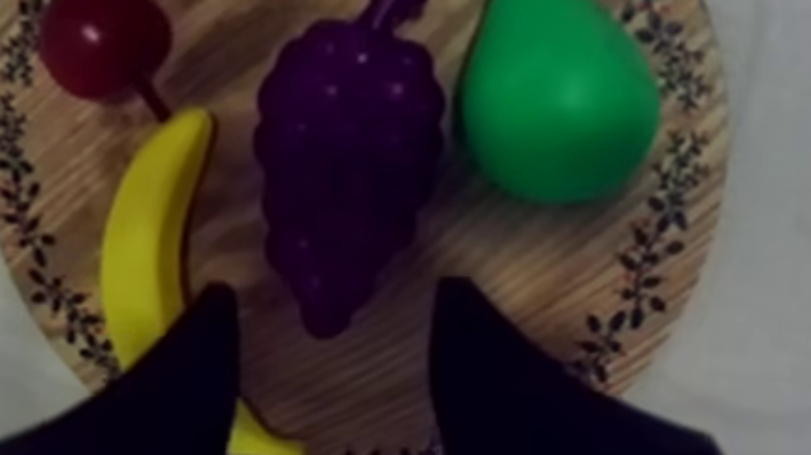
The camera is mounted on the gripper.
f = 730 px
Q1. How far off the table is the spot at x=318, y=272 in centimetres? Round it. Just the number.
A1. 4

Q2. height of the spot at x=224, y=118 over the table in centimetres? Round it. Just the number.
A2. 0

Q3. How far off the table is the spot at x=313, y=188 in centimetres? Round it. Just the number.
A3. 5

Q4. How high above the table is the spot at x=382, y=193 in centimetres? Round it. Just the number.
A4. 5

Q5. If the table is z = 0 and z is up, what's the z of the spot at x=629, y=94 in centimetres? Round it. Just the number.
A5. 6

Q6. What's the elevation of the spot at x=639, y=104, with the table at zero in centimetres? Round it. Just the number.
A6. 6

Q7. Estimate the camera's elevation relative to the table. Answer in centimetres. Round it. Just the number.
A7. 29

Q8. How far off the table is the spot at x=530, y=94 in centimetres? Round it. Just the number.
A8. 6

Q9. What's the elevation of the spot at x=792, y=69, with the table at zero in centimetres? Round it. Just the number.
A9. 0

